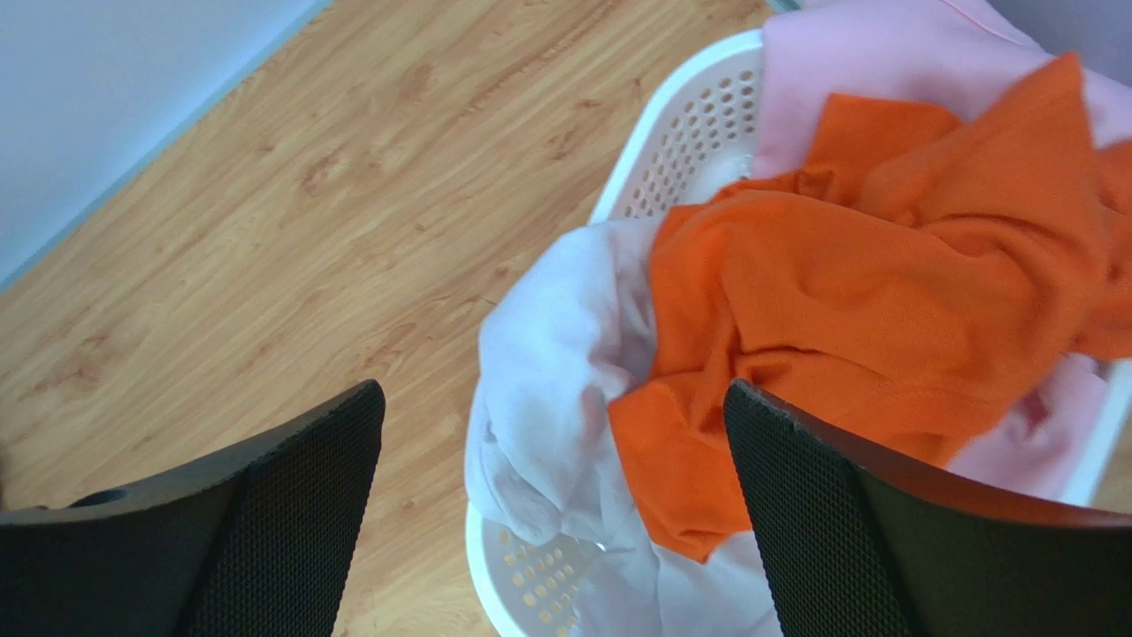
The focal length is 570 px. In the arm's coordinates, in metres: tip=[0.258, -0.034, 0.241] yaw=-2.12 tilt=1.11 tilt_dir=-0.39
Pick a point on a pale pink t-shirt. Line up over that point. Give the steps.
Pale pink t-shirt: pixel (877, 60)
Going straight down, the gripper lands at: (653, 408)
Gap right in the image ≈ 0.116 m
Gap up in the image ≈ 0.158 m
Image right, in the arm's axes = (cos(yaw), sin(yaw)) = (cos(-2.12), sin(-2.12)) = (-0.522, -0.853)
Image up, in the arm's axes = (-sin(yaw), cos(yaw)) = (0.853, -0.522)
Move = gap right × image right + gap up × image up = 0.116 × (-0.522, -0.853) + 0.158 × (0.853, -0.522) = (0.074, -0.181) m
New position = tip + move = (0.258, -0.034) + (0.074, -0.181) = (0.332, -0.215) m
Length of the move = √(0.074² + (-0.181)²) = 0.196 m
Lined up to begin with (within 0.02 m)? 0.196 ≥ 0.02, so no
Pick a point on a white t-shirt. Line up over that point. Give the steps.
White t-shirt: pixel (559, 359)
Going straight down, the gripper lands at: (653, 408)
Gap right in the image ≈ -0.043 m
Gap up in the image ≈ 0.024 m
Image right, in the arm's axes = (cos(yaw), sin(yaw)) = (cos(-2.12), sin(-2.12)) = (-0.522, -0.853)
Image up, in the arm's axes = (-sin(yaw), cos(yaw)) = (0.853, -0.522)
Move = gap right × image right + gap up × image up = -0.043 × (-0.522, -0.853) + 0.024 × (0.853, -0.522) = (0.043, 0.024) m
New position = tip + move = (0.258, -0.034) + (0.043, 0.024) = (0.301, -0.010) m
Length of the move = √(0.043² + 0.024²) = 0.049 m
Lined up to begin with (within 0.02 m)? 0.049 ≥ 0.02, so no
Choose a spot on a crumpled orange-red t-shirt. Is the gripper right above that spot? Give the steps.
Crumpled orange-red t-shirt: pixel (877, 305)
Going straight down, the gripper lands at: (653, 408)
Gap right in the image ≈ 0.097 m
Gap up in the image ≈ 0.035 m
Image right, in the arm's axes = (cos(yaw), sin(yaw)) = (cos(-2.12), sin(-2.12)) = (-0.522, -0.853)
Image up, in the arm's axes = (-sin(yaw), cos(yaw)) = (0.853, -0.522)
Move = gap right × image right + gap up × image up = 0.097 × (-0.522, -0.853) + 0.035 × (0.853, -0.522) = (-0.021, -0.101) m
New position = tip + move = (0.258, -0.034) + (-0.021, -0.101) = (0.237, -0.135) m
Length of the move = √((-0.021)² + (-0.101)²) = 0.103 m
Lined up (within 0.02 m)? 0.103 ≥ 0.02, so no
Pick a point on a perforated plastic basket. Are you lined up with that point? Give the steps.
Perforated plastic basket: pixel (678, 126)
Going straight down, the gripper lands at: (653, 408)
Gap right in the image ≈ 0.018 m
Gap up in the image ≈ 0.161 m
Image right, in the arm's axes = (cos(yaw), sin(yaw)) = (cos(-2.12), sin(-2.12)) = (-0.522, -0.853)
Image up, in the arm's axes = (-sin(yaw), cos(yaw)) = (0.853, -0.522)
Move = gap right × image right + gap up × image up = 0.018 × (-0.522, -0.853) + 0.161 × (0.853, -0.522) = (0.128, -0.099) m
New position = tip + move = (0.258, -0.034) + (0.128, -0.099) = (0.386, -0.133) m
Length of the move = √(0.128² + (-0.099)²) = 0.162 m
Lined up (within 0.02 m)? 0.162 ≥ 0.02, so no
